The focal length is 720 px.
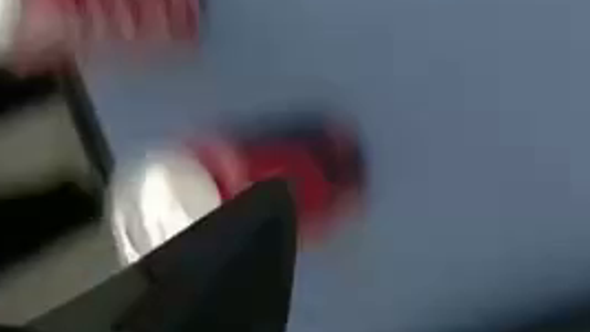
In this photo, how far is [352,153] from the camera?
1.228 ft

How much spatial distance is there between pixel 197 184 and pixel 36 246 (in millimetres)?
1065

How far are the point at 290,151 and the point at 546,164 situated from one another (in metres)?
0.12

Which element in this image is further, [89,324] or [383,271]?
[383,271]

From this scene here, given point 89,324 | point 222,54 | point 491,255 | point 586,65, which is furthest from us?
point 222,54

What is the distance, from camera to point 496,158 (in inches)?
13.63

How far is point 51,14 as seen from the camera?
1.050ft

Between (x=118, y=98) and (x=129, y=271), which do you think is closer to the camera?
(x=129, y=271)

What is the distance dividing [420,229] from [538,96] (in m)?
0.09

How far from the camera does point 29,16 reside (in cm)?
31.6

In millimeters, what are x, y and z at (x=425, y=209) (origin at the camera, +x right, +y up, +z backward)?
(68, -22, -370)

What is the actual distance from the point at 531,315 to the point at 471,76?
0.12 metres

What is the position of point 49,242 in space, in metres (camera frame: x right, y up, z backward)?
(-0.393, -0.120, -1.295)

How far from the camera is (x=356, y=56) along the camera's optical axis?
375 mm

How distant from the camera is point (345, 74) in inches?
14.95

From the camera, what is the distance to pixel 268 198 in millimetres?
98

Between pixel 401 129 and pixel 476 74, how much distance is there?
5.0cm

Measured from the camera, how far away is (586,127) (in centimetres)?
32.1

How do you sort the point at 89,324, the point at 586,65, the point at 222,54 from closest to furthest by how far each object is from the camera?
the point at 89,324 → the point at 586,65 → the point at 222,54

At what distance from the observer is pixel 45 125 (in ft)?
5.25

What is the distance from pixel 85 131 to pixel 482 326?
0.877 ft

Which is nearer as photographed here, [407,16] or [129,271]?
[129,271]

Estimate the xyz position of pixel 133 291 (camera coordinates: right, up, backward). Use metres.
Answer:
(-0.015, -0.012, -0.074)
